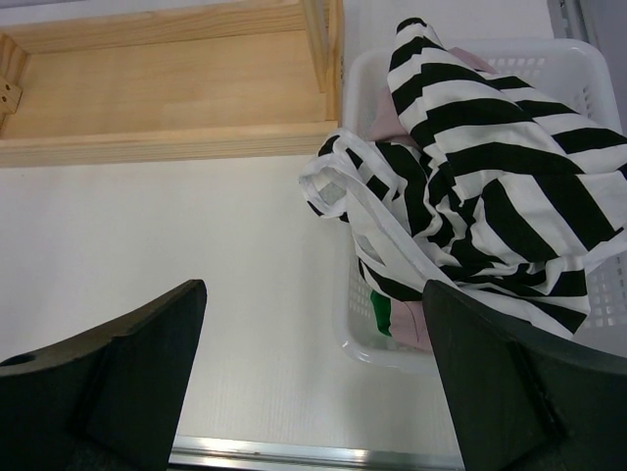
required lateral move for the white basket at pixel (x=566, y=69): right
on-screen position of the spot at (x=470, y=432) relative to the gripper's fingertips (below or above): below
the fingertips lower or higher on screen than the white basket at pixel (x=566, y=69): lower
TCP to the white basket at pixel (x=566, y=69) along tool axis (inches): 12.7
